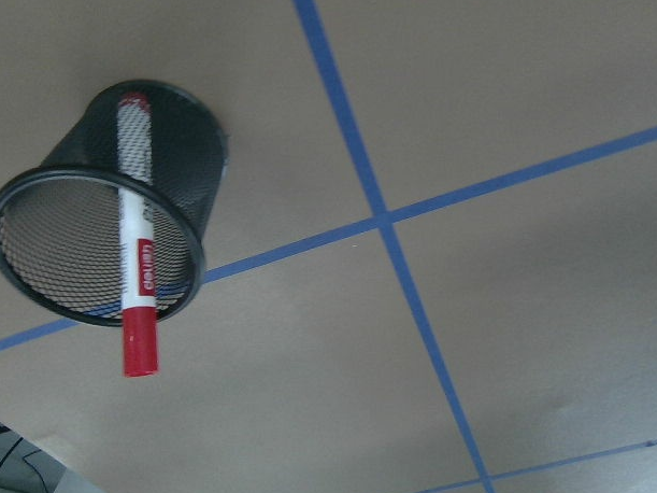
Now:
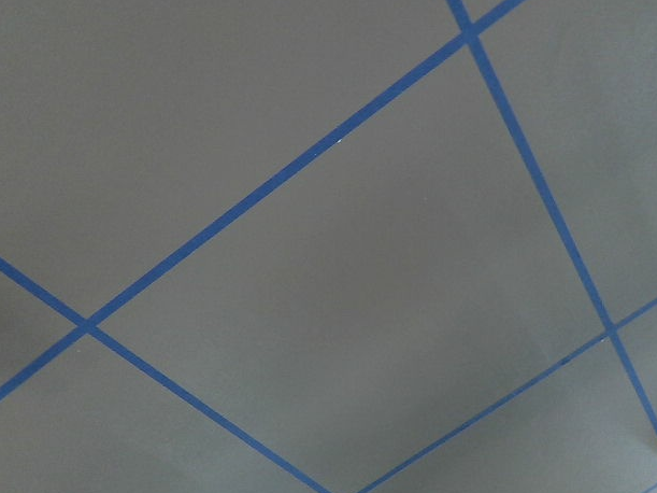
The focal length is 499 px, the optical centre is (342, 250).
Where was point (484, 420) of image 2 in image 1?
out of view
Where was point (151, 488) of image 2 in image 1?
[324, 412]
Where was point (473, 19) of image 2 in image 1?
out of view
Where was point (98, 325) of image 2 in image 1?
[395, 224]
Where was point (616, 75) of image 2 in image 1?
out of view
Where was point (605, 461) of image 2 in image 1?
out of view
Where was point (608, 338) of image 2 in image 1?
out of view
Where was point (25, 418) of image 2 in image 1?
[247, 303]
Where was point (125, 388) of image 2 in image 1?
[373, 304]
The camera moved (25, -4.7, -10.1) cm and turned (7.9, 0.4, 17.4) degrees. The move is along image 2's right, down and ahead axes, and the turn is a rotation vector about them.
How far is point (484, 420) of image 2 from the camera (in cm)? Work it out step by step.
Same point in image 1: out of view, so can't triangulate
Depth by eye ≈ 62.2 cm
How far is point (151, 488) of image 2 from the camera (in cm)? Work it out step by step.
Same point in image 1: (324, 412)
Lens distortion: small
Without the rotation = (324, 412) rotated by (-7.9, -0.4, -17.4) degrees = (382, 489)
Disparity in x = 382 − 151 = 231 px
Pixels from centre = 382 − 342 = 40 px
Depth = (focal length × move right − pixels from centre × move ahead) / disparity = (499 × 25 − 40 × (-10.1)) / 231 = (12475 − (-404)) / 231 = 12879 / 231 = 55.8 cm
